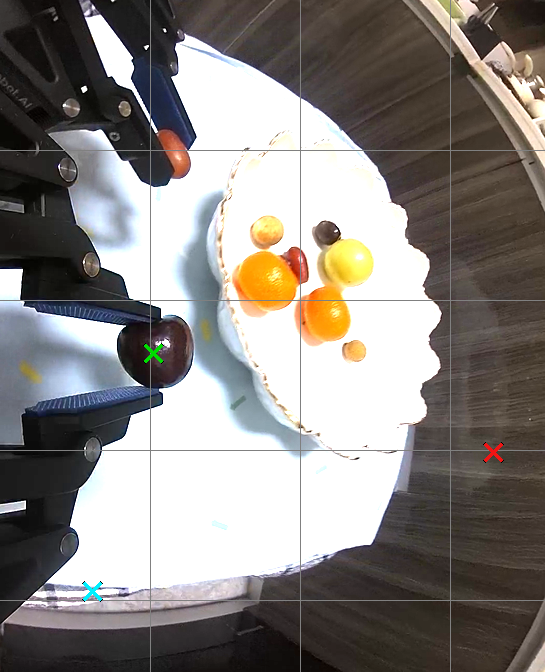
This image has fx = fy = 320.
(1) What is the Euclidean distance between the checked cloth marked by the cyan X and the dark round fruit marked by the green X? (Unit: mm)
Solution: approx. 182 mm
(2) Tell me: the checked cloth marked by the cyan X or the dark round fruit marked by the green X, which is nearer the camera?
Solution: the dark round fruit
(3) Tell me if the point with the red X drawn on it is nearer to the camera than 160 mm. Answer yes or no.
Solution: no
